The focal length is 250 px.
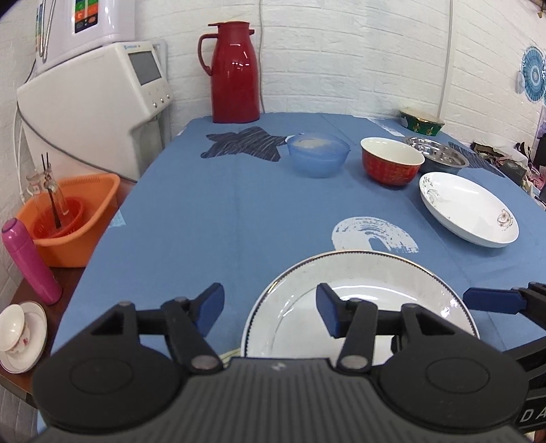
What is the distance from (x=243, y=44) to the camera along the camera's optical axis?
0.54 m

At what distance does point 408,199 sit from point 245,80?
506mm

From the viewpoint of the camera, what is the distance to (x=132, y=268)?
0.752ft

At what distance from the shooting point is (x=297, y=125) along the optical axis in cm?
62.0

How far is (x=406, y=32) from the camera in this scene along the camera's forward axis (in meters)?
0.58

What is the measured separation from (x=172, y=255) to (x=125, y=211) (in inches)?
5.15

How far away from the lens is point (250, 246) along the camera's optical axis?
0.862ft

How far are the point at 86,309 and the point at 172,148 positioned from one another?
396 mm

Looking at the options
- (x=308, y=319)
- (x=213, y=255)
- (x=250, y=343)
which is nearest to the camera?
(x=250, y=343)

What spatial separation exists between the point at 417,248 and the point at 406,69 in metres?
0.74

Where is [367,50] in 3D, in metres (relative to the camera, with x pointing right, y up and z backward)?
(0.268, 0.557, -0.630)

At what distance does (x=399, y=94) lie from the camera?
28.58 inches

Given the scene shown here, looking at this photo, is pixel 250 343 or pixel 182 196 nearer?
pixel 250 343

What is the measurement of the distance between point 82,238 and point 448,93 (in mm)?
1199

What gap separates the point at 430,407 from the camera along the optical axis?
0.04 metres

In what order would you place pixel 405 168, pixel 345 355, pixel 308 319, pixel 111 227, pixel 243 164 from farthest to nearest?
pixel 243 164
pixel 405 168
pixel 111 227
pixel 308 319
pixel 345 355

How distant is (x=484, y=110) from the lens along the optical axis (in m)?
0.75

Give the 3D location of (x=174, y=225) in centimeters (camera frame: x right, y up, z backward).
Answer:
(-12.8, 0.1, -28.7)

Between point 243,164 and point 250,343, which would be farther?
point 243,164

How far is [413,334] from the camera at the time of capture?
0.07 m

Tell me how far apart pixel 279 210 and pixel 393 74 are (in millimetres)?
719

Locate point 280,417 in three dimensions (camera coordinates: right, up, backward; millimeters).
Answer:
(0, -39, -42)
